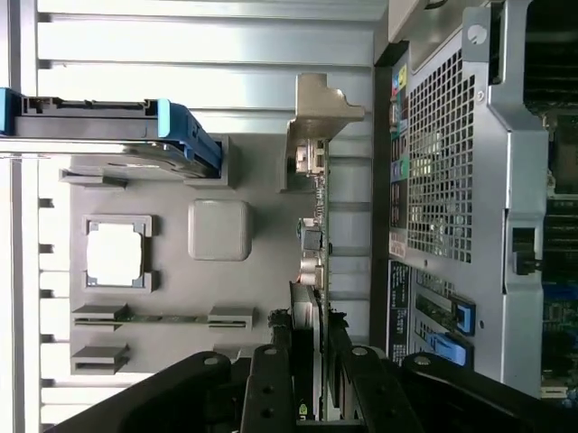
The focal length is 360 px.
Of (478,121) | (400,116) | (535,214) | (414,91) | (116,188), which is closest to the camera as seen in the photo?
(535,214)

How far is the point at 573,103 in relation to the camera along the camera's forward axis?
0.293 metres

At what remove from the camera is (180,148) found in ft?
0.559

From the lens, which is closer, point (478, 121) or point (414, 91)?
point (478, 121)

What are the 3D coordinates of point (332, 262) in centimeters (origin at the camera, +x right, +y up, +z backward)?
(3.9, -3.6, -31.2)

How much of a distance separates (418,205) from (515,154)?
94 mm

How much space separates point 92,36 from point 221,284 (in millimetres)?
240

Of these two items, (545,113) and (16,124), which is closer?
(16,124)

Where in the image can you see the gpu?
[312, 235]

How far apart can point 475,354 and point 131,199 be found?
27.1cm

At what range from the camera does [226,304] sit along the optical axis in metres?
0.303

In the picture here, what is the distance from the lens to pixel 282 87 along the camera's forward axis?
12.05 inches

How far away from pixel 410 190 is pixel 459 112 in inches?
2.92

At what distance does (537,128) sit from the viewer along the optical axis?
5.68 inches

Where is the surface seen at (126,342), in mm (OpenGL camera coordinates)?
(-137, -104, -301)

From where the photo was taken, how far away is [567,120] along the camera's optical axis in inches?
11.53

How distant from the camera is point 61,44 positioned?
0.991 ft

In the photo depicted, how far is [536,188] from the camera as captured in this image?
0.472 feet
